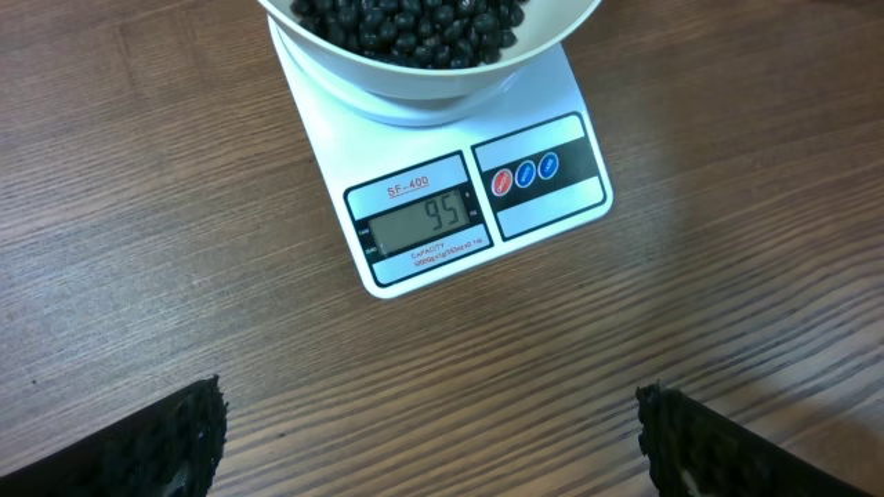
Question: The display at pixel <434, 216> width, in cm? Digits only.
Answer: 2.0

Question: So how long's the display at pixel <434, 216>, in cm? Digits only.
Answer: 5.1

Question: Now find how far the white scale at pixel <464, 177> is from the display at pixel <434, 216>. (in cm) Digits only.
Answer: 2.7

